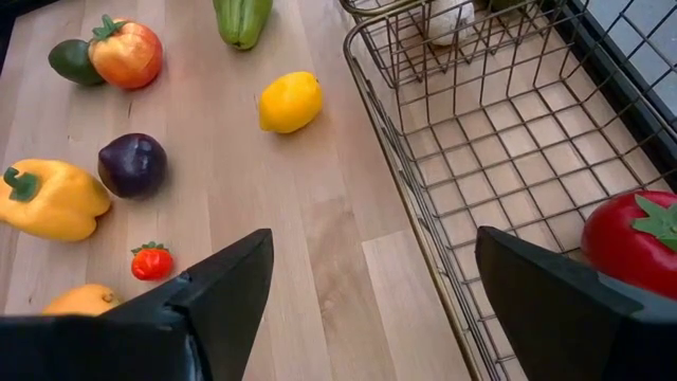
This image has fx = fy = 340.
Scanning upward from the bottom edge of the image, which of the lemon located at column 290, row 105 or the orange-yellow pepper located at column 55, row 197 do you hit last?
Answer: the lemon
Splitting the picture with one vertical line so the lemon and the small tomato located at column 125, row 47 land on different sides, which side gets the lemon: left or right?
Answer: right
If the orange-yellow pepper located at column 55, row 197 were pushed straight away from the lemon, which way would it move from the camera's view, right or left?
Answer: left
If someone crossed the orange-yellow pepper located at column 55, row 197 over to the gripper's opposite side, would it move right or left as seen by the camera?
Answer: right
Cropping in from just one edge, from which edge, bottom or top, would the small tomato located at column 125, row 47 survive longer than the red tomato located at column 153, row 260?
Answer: bottom
